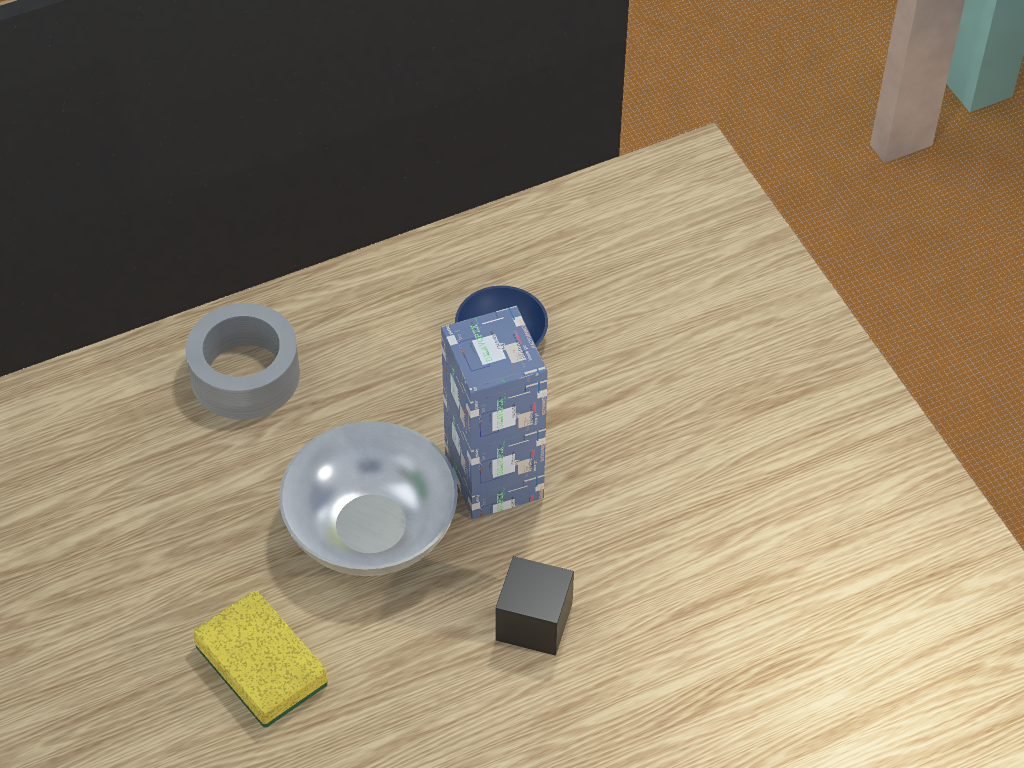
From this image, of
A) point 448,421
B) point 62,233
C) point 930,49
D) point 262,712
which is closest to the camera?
point 262,712

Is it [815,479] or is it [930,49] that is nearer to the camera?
[815,479]

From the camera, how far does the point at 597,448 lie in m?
2.229

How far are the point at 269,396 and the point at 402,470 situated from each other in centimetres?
15.5

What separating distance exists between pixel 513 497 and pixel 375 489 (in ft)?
0.442

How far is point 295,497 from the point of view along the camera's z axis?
84.89 inches

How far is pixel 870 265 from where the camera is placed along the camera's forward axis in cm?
360.3

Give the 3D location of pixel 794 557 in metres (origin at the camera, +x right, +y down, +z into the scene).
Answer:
(0.268, 0.164, 2.155)

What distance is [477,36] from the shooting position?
2.556 m

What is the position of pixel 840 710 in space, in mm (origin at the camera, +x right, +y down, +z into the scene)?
(297, 295, 2058)

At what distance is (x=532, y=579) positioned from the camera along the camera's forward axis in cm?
207.1

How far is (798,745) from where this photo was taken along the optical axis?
2036mm

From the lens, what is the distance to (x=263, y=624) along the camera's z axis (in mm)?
2075

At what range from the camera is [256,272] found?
2.694 meters

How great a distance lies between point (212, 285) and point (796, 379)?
29.84 inches

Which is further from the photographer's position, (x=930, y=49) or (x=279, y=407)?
(x=930, y=49)

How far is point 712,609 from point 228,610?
44.8 centimetres

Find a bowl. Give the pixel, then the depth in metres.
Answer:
[368,497], 2.188 metres
